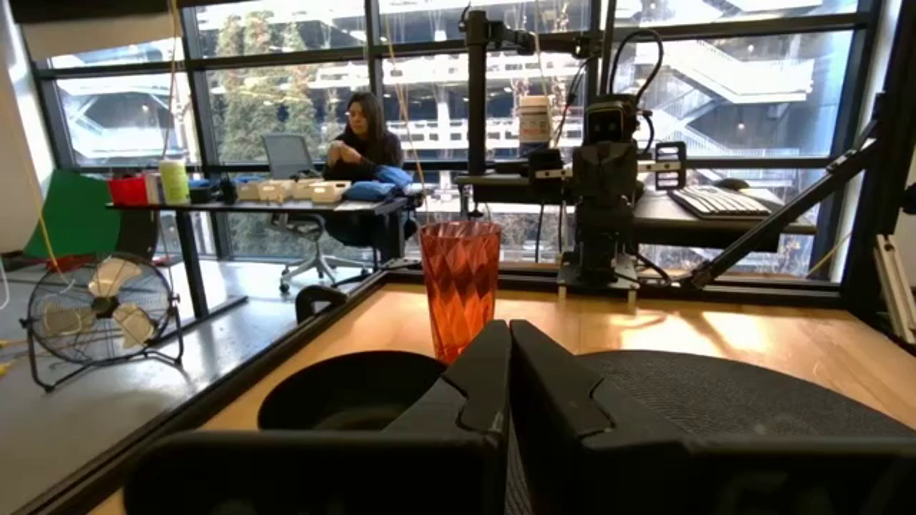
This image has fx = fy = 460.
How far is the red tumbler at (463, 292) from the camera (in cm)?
50.7
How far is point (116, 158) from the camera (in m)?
4.043
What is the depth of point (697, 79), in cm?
291.8
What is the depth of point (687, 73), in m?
2.925
